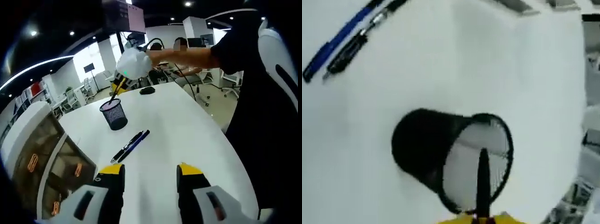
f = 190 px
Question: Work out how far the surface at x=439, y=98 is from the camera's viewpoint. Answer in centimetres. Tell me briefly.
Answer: Maybe 23.5 cm.

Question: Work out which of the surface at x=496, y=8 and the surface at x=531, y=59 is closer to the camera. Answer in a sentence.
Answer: That would be the surface at x=496, y=8.

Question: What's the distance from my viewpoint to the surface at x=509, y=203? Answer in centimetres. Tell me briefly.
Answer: Approximately 37.3 cm.

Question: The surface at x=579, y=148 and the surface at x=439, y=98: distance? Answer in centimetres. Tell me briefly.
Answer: Around 84.9 cm.

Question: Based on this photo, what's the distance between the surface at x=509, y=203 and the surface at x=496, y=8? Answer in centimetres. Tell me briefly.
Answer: approx 39.4 cm

